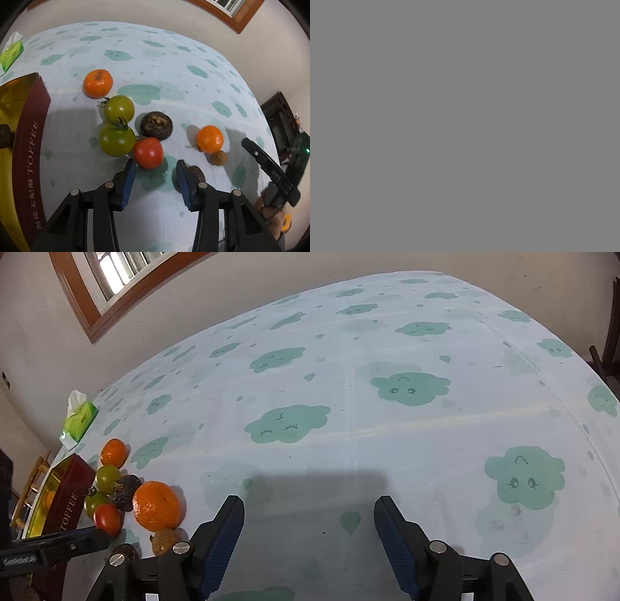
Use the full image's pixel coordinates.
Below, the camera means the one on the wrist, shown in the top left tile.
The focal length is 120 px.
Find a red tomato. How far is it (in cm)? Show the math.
Location: (148, 153)
Edges: (148, 137), (148, 169)
Apparent span = 169 - 137 = 32 px
Real span ≈ 3.3 cm
Distance = focal length * real span / apparent span = 120 * 3.3 / 32 = 12.4 cm
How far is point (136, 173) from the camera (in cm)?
12.4
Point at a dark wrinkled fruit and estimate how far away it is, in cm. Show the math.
Location: (156, 126)
Edges: (141, 120), (172, 130)
Apparent span = sqrt((172 - 141)^2 + (130 - 120)^2) = 33 px
Real span ≈ 3.8 cm
Distance = focal length * real span / apparent span = 120 * 3.8 / 33 = 13.8 cm
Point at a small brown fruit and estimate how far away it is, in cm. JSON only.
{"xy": [219, 158], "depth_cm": 14.7}
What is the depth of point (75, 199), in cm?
5.6
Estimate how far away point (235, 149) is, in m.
0.193
